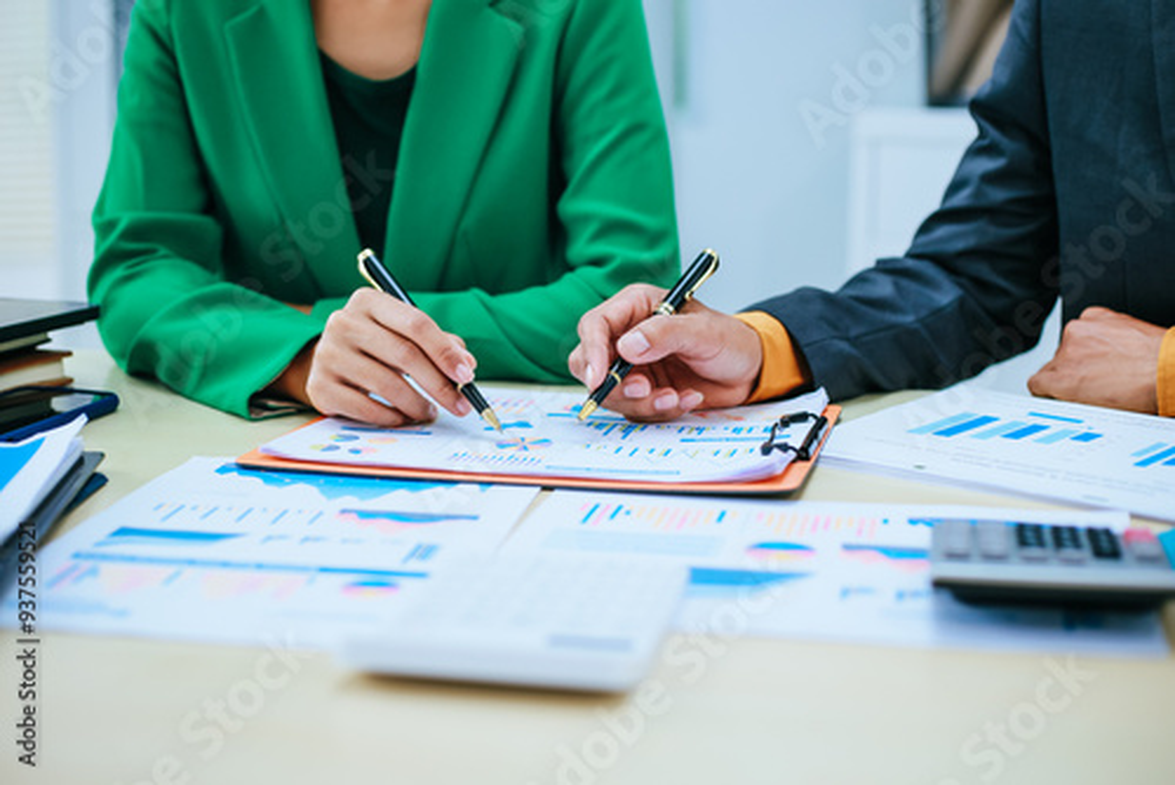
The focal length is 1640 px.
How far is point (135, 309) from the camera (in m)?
1.112
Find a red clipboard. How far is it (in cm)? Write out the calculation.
Pixel: (562, 482)
Endpoints: (238, 464), (807, 473)
Size in pixels = √((807 - 238)² + (473 - 464)²) = 569 px
Actual size ≈ 29.1 cm
Depth = focal length · actual size / size in pixels = 1640 · 29.1 / 569 = 83.9 cm
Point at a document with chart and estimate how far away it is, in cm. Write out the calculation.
Pixel: (567, 440)
Endpoints: (262, 450), (807, 431)
Size in pixels = √((807 - 262)² + (450 - 431)²) = 545 px
Actual size ≈ 30.4 cm
Depth = focal length · actual size / size in pixels = 1640 · 30.4 / 545 = 91.5 cm
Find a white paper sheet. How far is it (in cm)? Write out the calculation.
Pixel: (826, 572)
Endpoints: (529, 520), (1159, 628)
Size in pixels = √((1159 - 529)² + (628 - 520)²) = 639 px
Actual size ≈ 28.4 cm
Depth = focal length · actual size / size in pixels = 1640 · 28.4 / 639 = 72.9 cm
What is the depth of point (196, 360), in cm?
105.9
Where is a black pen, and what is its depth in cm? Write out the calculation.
Pixel: (400, 294)
Endpoints: (363, 252), (501, 431)
Size in pixels = √((501 - 363)² + (431 - 252)²) = 226 px
Actual size ≈ 14.0 cm
Depth = focal length · actual size / size in pixels = 1640 · 14.0 / 226 = 101.6 cm
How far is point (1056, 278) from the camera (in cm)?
120.5
